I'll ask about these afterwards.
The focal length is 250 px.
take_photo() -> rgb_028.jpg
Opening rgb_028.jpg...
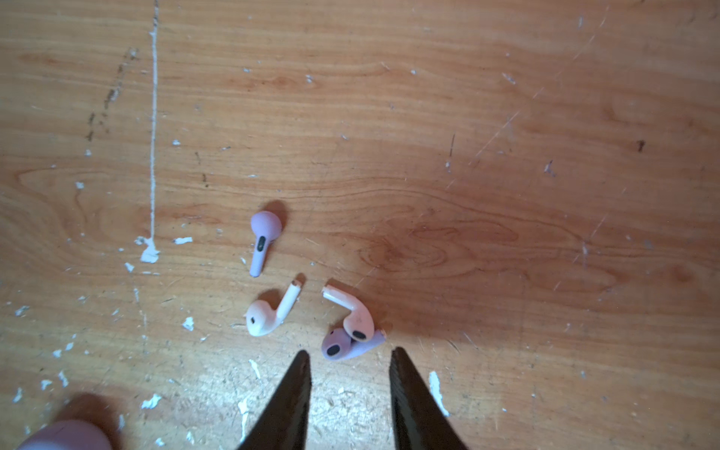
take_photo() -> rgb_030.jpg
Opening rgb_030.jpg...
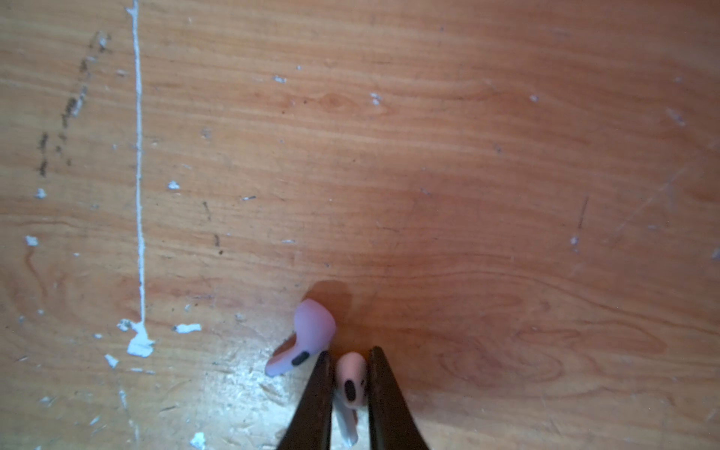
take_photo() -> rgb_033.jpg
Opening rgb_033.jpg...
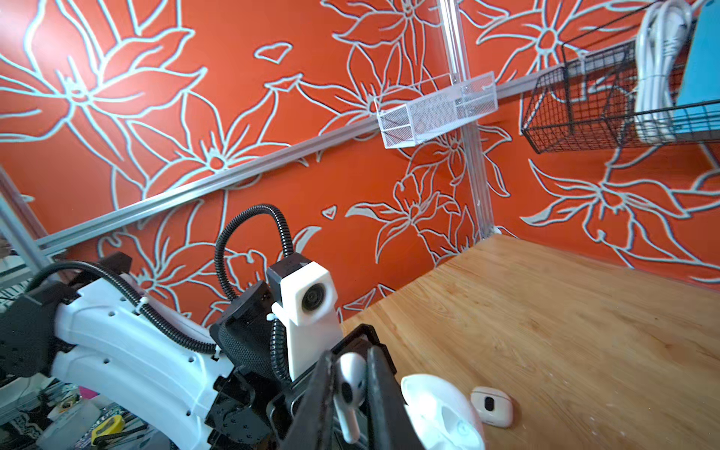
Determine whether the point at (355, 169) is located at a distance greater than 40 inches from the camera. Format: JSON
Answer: {"estimate": false}
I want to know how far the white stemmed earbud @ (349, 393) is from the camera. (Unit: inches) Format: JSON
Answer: {"estimate_in": 3.3}
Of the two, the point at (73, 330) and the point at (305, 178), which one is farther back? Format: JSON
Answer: {"estimate": "point at (305, 178)"}
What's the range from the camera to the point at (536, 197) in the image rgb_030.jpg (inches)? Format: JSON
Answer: {"estimate_in": 3.7}
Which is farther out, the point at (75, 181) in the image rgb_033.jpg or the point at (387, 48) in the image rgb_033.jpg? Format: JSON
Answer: {"estimate": "point at (387, 48) in the image rgb_033.jpg"}
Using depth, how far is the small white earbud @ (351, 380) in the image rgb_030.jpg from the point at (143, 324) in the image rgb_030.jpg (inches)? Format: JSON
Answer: {"estimate_in": 3.4}
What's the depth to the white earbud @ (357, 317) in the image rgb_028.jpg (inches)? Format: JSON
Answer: {"estimate_in": 5.1}
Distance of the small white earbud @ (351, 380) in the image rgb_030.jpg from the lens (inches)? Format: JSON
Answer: {"estimate_in": 3.4}
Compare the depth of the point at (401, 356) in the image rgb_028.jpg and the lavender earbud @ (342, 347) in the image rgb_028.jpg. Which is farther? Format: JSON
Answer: {"estimate": "lavender earbud @ (342, 347) in the image rgb_028.jpg"}
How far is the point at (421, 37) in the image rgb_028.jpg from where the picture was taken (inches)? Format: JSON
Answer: {"estimate_in": 5.5}
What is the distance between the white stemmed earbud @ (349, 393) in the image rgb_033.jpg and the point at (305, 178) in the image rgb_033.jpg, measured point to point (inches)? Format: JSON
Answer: {"estimate_in": 22.7}
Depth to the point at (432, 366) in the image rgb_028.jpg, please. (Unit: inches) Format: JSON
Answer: {"estimate_in": 5.1}
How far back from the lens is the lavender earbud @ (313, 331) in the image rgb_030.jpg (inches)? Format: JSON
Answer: {"estimate_in": 3.4}
